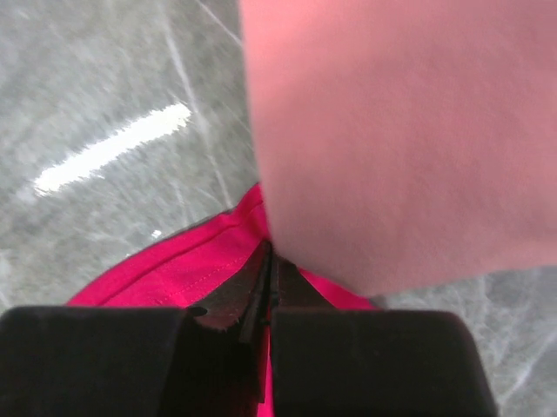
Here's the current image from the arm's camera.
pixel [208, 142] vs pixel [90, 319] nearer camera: Pixel [90, 319].
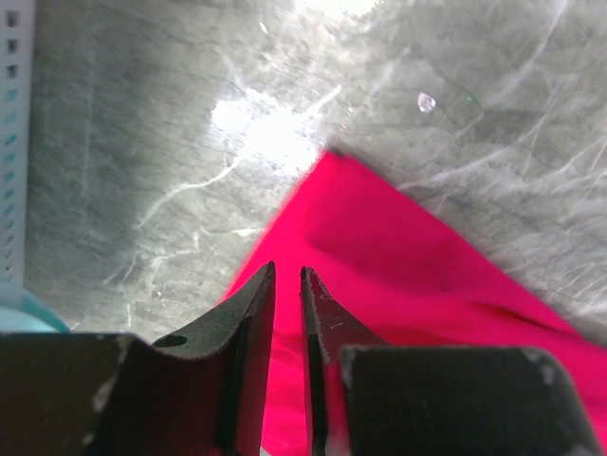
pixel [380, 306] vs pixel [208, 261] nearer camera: Pixel [380, 306].
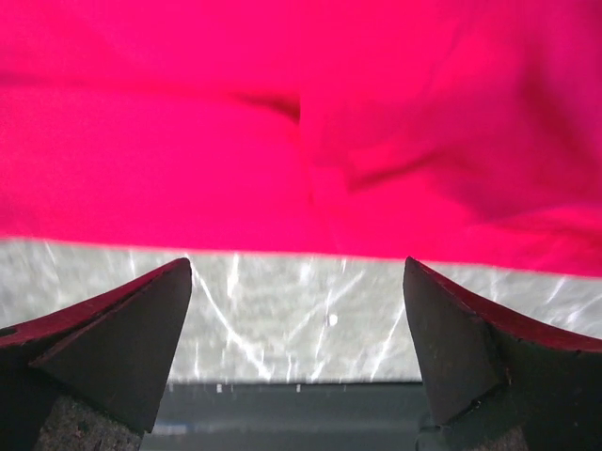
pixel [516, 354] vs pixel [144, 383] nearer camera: Pixel [516, 354].
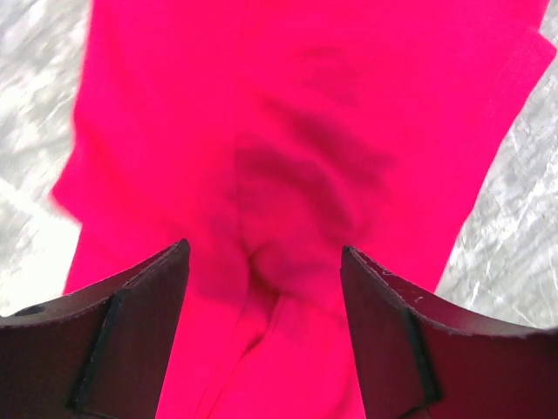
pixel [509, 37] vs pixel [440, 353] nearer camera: Pixel [440, 353].
